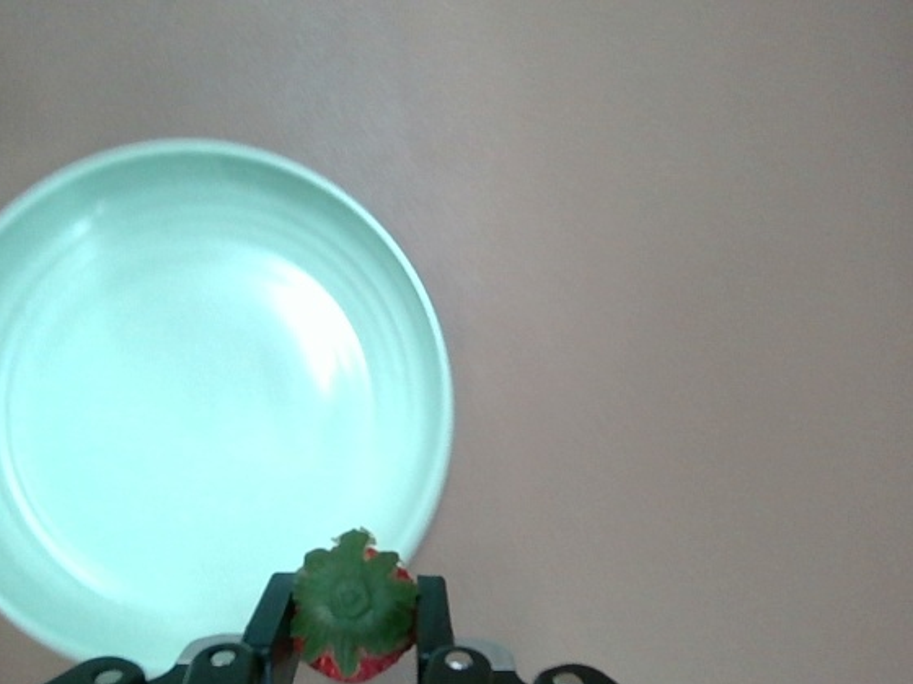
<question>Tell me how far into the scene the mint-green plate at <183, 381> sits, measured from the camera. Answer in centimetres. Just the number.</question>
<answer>25.3</answer>
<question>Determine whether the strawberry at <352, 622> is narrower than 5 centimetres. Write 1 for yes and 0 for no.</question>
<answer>1</answer>
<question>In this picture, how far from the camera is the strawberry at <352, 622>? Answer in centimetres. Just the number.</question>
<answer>13.5</answer>
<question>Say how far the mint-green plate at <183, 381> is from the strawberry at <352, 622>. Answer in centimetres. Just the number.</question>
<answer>15.1</answer>
